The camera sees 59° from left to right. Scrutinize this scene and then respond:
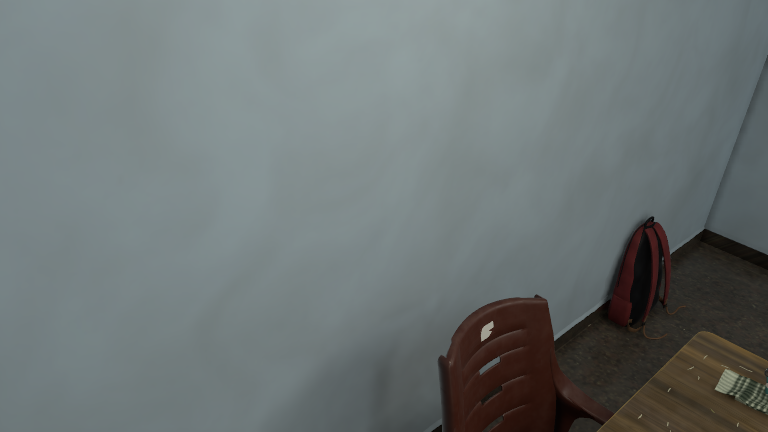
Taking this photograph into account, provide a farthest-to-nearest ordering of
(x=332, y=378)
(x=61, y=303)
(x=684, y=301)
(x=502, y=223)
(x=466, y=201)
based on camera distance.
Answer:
(x=684, y=301), (x=502, y=223), (x=466, y=201), (x=332, y=378), (x=61, y=303)

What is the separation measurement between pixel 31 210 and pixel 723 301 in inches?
135.83

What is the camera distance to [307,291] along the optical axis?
164.2cm

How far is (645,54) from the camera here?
248.3 cm

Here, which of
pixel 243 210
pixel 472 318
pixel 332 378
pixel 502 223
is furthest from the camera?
pixel 502 223

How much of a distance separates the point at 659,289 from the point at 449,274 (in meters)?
1.786

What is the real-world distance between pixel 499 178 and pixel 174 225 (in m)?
1.111

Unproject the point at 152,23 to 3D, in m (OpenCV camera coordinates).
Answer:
(-0.371, -0.309, 1.086)

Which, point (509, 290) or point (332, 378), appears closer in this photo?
point (332, 378)

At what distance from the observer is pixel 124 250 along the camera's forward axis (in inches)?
48.12

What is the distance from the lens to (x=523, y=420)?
6.267 feet

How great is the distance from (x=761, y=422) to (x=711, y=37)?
180.6 centimetres

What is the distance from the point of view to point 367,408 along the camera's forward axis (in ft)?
6.823

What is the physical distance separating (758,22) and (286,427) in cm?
293.5

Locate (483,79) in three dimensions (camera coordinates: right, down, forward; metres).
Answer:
(0.266, -0.365, 1.810)

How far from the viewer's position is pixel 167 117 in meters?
1.175

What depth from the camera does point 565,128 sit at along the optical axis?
2266 mm

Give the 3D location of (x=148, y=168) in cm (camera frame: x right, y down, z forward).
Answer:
(-41.4, -8.3, 118.9)

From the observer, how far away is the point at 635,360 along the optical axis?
306.3cm

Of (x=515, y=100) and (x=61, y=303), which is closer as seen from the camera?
(x=61, y=303)

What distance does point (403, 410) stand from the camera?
2256 millimetres

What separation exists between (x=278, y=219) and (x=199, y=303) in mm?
241

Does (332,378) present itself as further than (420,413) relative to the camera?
No
